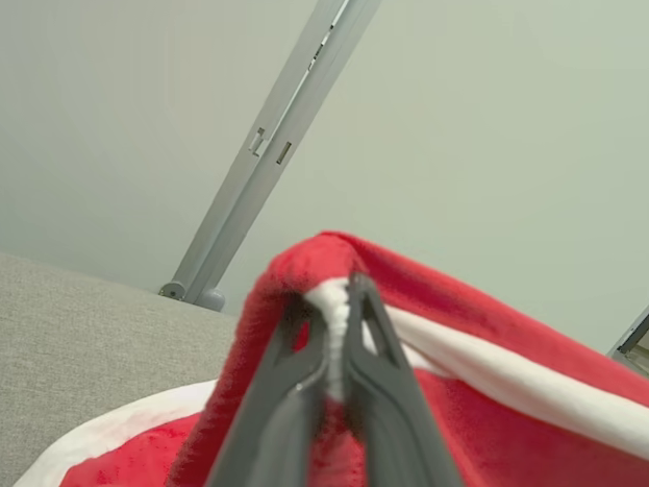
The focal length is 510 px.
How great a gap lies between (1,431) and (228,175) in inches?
20.69

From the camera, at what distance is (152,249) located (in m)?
0.736

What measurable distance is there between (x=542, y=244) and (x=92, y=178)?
2.768 feet

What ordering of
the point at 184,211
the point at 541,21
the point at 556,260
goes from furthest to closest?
the point at 556,260 > the point at 541,21 > the point at 184,211

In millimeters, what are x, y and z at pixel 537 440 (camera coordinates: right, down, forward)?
(54, 50, 126)

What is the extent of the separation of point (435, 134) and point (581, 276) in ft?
1.835

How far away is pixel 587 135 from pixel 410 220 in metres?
0.376

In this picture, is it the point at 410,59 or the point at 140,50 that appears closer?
the point at 140,50

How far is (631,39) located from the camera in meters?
0.890

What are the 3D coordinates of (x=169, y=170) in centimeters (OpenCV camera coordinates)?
(-21.3, -10.0, 69.4)

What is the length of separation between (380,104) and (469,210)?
0.918 ft

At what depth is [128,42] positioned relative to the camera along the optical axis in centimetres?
60.5

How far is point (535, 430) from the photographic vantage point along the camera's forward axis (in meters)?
0.126

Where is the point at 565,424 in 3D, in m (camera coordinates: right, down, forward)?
(0.060, 0.045, 0.124)

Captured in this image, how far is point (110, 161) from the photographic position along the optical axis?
659 millimetres

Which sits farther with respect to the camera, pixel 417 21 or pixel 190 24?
pixel 417 21

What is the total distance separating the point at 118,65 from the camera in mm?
612

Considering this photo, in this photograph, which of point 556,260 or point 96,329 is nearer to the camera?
point 96,329

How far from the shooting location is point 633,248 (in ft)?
3.805

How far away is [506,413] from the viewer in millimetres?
123

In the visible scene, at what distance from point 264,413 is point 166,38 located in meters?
0.642

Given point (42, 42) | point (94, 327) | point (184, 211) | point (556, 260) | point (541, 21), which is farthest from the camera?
point (556, 260)

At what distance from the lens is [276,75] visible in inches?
27.21
